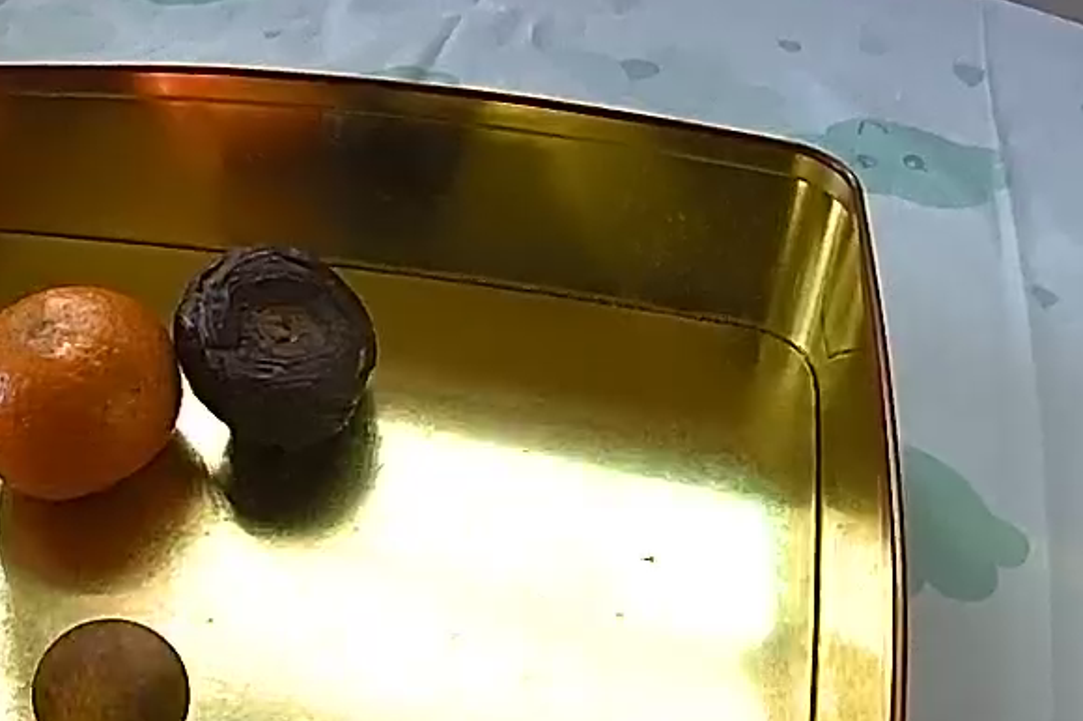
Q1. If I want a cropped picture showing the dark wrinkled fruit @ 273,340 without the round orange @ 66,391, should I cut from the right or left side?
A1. left

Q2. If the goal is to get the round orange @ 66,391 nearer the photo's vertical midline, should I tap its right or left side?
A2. left

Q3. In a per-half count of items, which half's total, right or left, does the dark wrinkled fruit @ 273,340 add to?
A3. left

